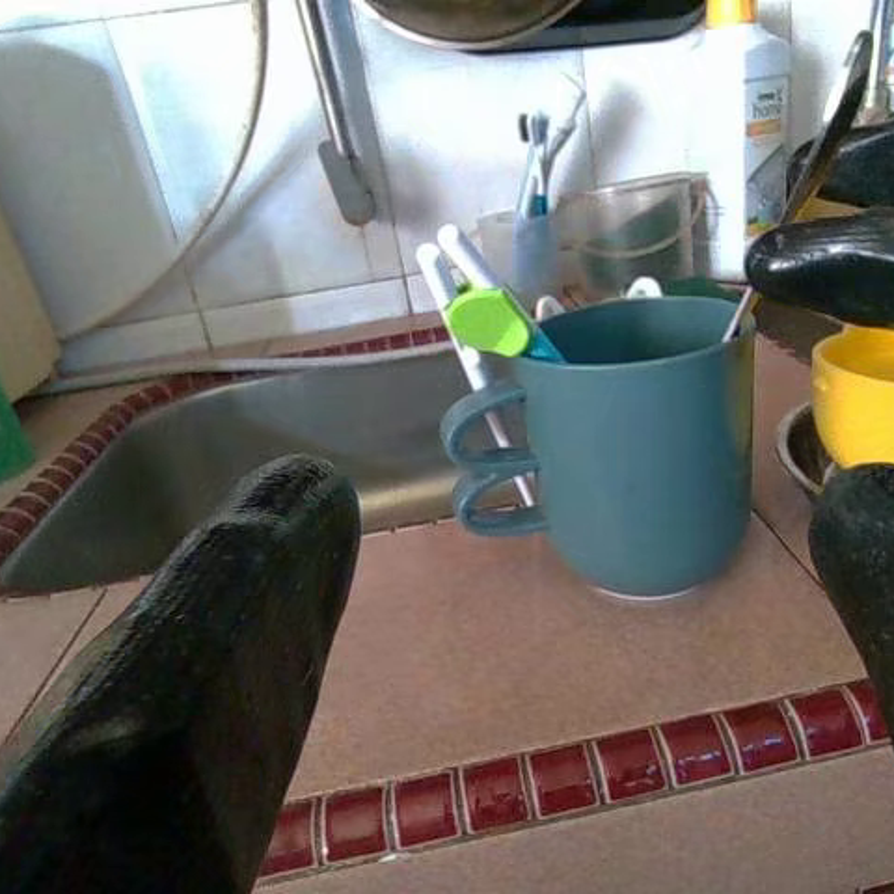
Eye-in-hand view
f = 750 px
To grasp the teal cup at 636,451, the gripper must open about 0.106 m.
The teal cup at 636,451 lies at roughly 0.240 m from the camera.
